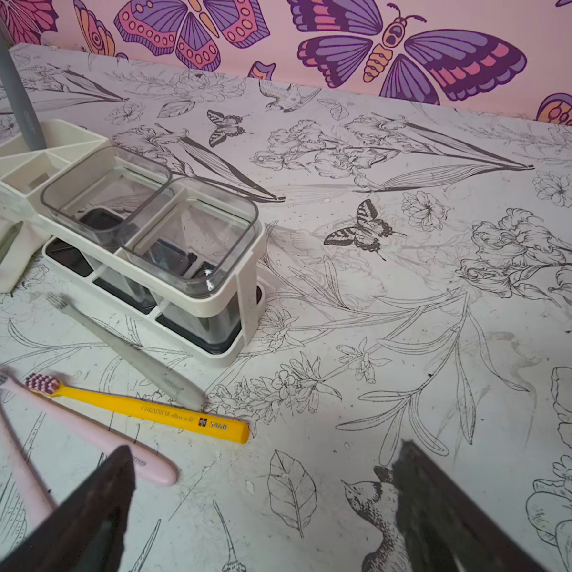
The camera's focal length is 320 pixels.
pointing line of jaws within 2 centimetres of the toothbrush holder at (248, 316) Answer: no
the grey toothbrush at (14, 84) relative to the jaws, all three axes please
(Unit: cm) Reply in plain English. Answer: The move is 18.9 centimetres left, 10.3 centimetres up and 21.1 centimetres forward.
would 5 centimetres of forward travel leave the gripper short of the yellow toothbrush at (151, 411) Answer: yes
How far forward along the gripper's pointing direction does the pink toothbrush at (93, 430) sit relative to the gripper's fingertips in cm? Reply in plain English. Answer: Around 10.7 centimetres forward.
What depth does the camera see the toothbrush holder at (248, 316) at in cm? Reply in plain English. Answer: Close to 25.8 centimetres.
